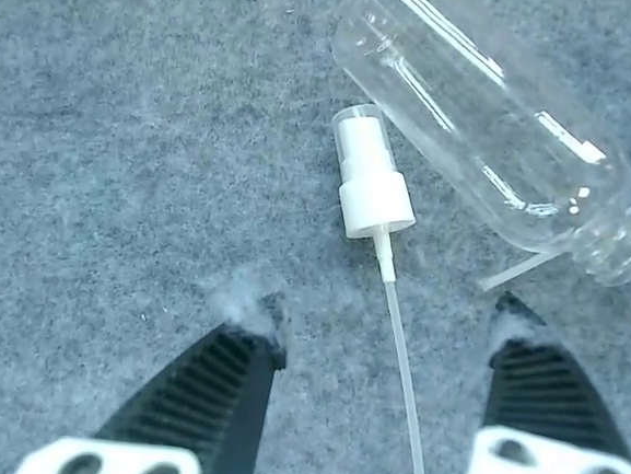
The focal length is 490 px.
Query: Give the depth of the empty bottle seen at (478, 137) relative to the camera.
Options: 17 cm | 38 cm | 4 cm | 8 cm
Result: 17 cm
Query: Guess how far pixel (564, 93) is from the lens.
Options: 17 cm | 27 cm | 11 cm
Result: 17 cm
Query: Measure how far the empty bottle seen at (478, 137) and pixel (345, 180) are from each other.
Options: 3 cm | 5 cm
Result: 5 cm
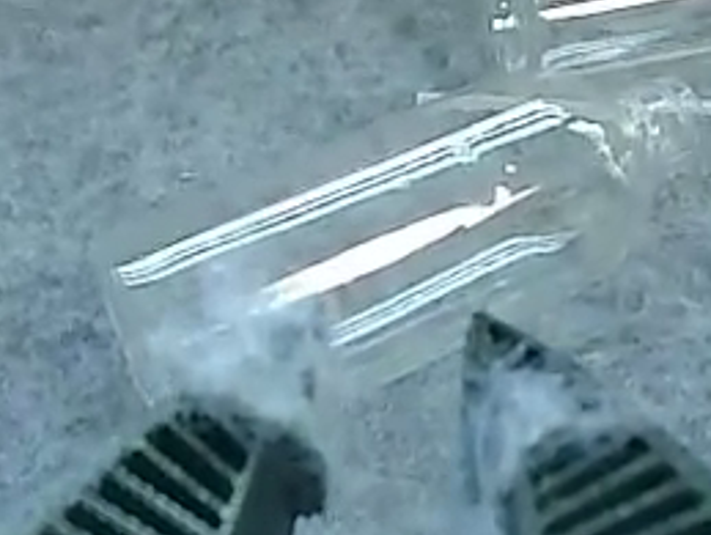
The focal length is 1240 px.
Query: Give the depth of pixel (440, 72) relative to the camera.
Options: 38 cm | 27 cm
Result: 27 cm
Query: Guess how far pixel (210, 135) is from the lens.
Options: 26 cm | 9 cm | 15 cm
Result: 26 cm
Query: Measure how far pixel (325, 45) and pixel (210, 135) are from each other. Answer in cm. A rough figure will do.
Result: 4 cm.
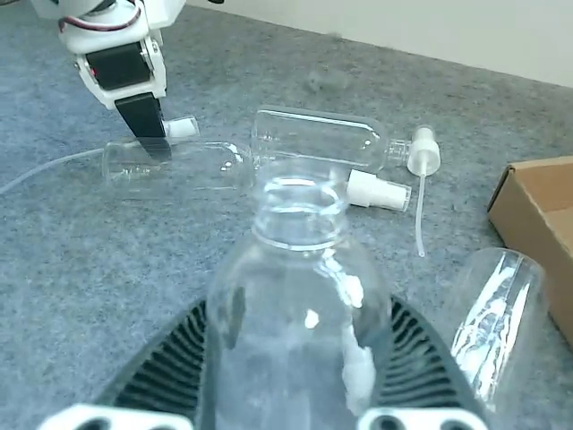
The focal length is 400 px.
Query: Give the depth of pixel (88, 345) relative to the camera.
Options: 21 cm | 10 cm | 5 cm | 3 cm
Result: 21 cm
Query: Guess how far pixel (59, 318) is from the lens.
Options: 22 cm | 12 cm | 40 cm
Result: 22 cm
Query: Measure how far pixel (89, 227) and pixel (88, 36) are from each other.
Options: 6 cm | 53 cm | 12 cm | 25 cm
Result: 12 cm
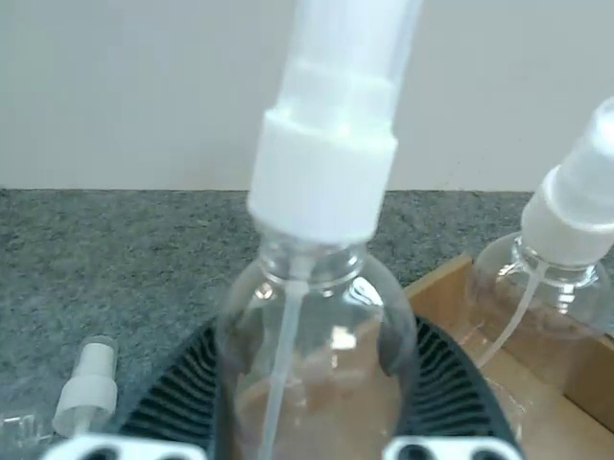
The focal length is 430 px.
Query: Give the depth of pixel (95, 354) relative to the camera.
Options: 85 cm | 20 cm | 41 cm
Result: 20 cm
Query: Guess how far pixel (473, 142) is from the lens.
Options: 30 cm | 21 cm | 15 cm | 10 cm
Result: 30 cm
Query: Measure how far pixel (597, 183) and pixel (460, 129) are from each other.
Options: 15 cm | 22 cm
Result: 22 cm
